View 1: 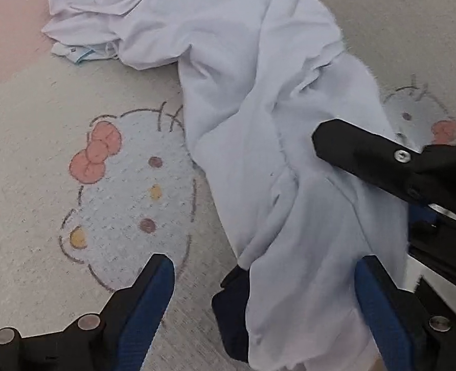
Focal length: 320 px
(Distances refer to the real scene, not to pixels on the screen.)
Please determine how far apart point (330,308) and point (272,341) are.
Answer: 2.9 cm
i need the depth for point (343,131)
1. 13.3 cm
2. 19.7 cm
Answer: 1.
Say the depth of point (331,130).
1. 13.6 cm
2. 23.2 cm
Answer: 1.
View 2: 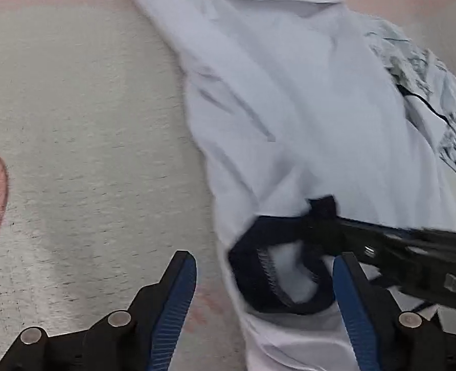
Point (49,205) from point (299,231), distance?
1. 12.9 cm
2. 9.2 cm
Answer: 1.
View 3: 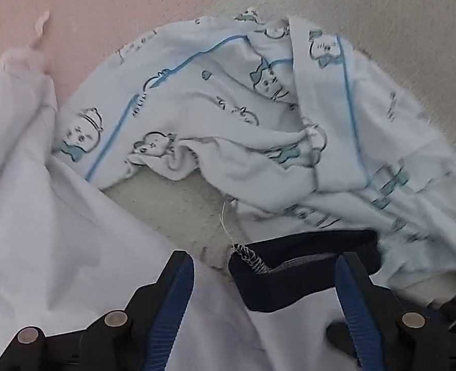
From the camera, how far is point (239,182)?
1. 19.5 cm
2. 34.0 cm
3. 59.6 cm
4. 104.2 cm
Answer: 1.
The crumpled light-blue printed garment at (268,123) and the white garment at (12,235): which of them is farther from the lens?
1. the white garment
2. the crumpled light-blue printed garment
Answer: 2.
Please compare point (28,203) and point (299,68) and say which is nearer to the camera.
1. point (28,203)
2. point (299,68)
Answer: 1.
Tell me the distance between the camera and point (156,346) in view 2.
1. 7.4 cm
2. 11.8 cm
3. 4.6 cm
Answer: 1.
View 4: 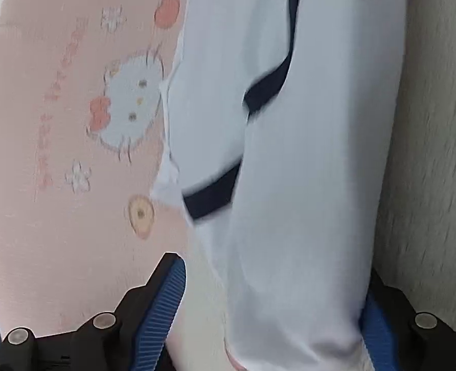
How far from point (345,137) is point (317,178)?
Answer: 1.7 cm
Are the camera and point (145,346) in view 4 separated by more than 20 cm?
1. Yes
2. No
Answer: 2.
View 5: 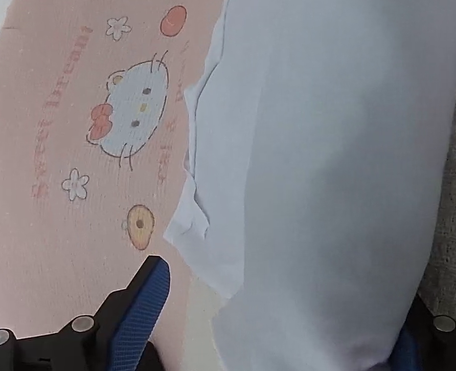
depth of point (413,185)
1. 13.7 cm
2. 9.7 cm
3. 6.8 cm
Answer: 3.
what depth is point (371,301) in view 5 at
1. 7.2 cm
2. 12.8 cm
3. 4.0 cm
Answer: 1.
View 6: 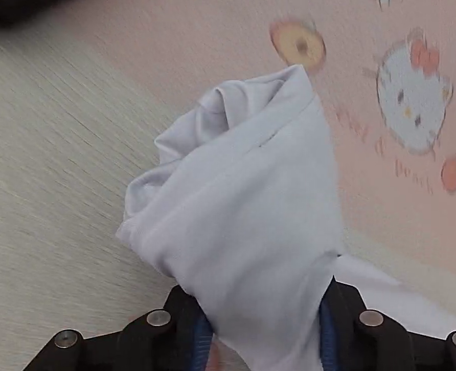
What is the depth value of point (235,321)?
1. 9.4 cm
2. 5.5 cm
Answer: 1.
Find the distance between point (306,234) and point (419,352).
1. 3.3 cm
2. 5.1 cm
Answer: 2.
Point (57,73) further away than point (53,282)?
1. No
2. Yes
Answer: 2.
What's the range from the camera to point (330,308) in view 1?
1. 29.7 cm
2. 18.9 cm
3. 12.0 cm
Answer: 3.
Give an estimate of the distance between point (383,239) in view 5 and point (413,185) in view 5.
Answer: 1.5 cm
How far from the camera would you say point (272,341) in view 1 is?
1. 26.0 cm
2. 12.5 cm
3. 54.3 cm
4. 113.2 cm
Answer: 2.
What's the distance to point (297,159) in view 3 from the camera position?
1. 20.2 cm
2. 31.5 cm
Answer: 1.
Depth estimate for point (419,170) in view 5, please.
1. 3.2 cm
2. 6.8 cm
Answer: 2.
